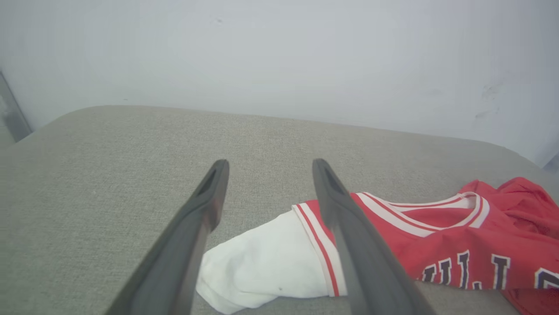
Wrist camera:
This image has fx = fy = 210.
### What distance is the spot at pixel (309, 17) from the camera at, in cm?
50.9

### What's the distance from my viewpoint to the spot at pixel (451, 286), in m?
0.209

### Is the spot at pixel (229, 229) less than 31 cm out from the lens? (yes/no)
yes

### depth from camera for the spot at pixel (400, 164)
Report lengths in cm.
36.6

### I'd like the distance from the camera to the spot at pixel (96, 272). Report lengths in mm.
178

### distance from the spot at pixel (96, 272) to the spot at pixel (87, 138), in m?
0.239

